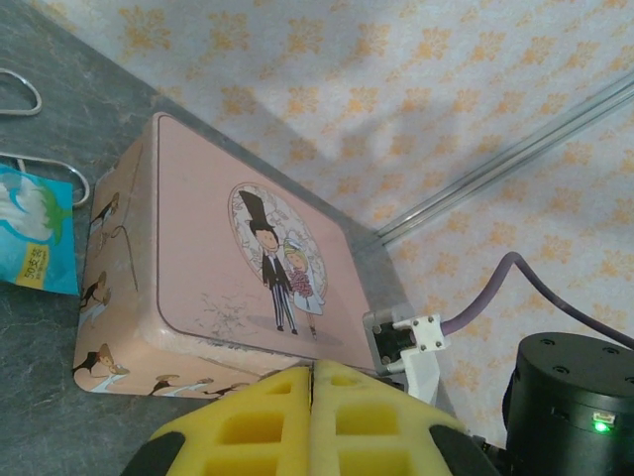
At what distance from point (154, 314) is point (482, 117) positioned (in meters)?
0.69

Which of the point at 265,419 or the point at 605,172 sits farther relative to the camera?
the point at 605,172

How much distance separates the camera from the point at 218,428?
65 millimetres

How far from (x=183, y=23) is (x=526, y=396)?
1.579 ft

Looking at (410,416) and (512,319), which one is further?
(512,319)

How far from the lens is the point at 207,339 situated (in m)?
0.21

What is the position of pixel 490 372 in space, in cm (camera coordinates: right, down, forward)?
(32.6, 24.3, 70.6)

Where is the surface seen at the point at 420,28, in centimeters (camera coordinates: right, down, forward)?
(14.7, -28.6, 52.5)

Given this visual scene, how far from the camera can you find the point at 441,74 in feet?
1.96

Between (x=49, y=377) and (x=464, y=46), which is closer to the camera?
(x=49, y=377)

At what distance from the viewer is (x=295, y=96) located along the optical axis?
0.56m

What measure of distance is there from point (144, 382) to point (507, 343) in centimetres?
66.7

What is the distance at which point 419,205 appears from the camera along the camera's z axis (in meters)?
0.87

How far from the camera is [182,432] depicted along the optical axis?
63 millimetres

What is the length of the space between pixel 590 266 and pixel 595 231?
0.06 meters

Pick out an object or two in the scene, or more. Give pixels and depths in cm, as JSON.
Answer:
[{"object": "card", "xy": [35, 238], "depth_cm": 23.1}, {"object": "tin", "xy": [248, 248], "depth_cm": 27.8}]

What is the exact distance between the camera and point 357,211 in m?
0.83

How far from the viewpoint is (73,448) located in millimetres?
207
